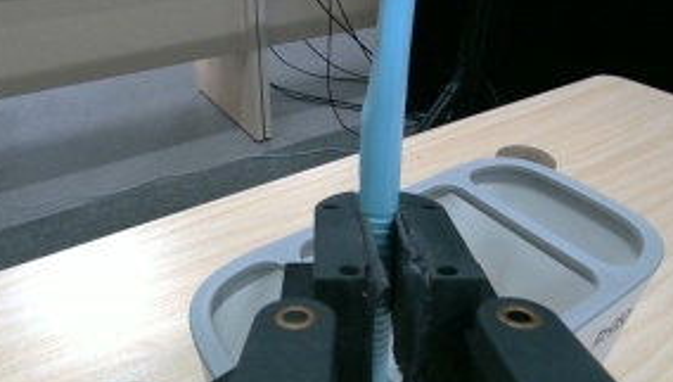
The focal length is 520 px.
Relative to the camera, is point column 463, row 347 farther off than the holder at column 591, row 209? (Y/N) N
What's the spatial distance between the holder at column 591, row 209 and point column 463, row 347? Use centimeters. It's about 13.5 centimeters.
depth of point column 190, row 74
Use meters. It's about 2.288 meters away.
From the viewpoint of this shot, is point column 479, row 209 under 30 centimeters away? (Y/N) Y
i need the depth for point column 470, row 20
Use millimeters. Looks like 1342 millimeters.
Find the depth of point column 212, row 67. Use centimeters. It's 192.7 centimeters away.
